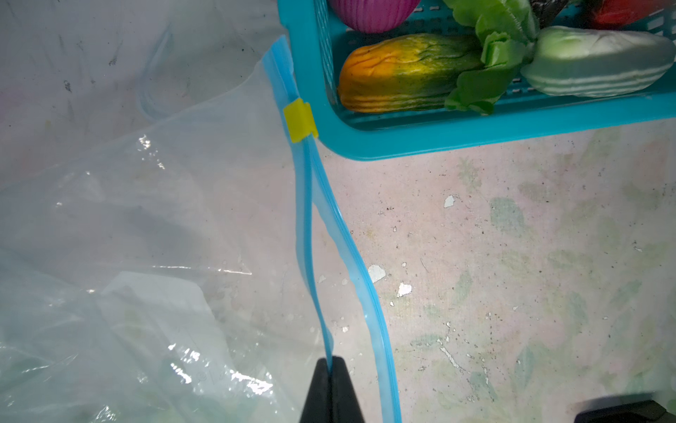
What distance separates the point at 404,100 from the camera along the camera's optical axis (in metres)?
0.182

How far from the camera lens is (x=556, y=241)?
0.252m

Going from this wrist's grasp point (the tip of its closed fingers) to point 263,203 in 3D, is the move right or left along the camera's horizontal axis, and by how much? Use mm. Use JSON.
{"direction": "left", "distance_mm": 61}

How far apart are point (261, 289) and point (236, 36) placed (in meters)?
0.210

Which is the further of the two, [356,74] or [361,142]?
[356,74]

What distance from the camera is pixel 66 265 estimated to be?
216 mm

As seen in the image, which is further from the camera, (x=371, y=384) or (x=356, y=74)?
(x=371, y=384)

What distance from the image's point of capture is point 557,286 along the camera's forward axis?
26.0cm

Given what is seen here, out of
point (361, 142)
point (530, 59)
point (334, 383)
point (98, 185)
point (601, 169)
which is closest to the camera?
point (334, 383)

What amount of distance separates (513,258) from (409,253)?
11.5cm

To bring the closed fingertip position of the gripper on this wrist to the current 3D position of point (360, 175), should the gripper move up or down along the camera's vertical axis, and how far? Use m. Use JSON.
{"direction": "up", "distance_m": 0.100}

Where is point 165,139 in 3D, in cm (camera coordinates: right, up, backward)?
(-14.4, 7.6, -20.8)

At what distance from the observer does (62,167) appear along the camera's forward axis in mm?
205

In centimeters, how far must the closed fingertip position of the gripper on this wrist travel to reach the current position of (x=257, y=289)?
15.4

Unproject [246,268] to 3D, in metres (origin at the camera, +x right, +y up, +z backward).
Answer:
(-0.080, -0.034, -0.228)

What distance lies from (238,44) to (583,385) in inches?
19.89

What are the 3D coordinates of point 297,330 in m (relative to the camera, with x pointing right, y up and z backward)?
(-0.032, -0.094, -0.240)

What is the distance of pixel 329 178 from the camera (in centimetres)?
22.4

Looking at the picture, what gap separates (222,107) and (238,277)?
145 mm

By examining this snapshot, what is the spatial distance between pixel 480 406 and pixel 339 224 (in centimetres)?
26.0

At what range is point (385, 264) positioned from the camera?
241 millimetres

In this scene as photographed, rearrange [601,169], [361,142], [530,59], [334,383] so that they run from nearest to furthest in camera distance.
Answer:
[334,383] → [361,142] → [530,59] → [601,169]

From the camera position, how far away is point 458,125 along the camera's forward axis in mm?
155

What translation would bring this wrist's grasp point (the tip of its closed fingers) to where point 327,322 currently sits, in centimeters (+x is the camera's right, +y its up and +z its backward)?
(-0.1, -3.7, -15.0)

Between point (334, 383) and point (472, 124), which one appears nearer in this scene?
point (334, 383)

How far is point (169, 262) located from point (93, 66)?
16.4 cm

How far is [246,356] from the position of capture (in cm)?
23.7
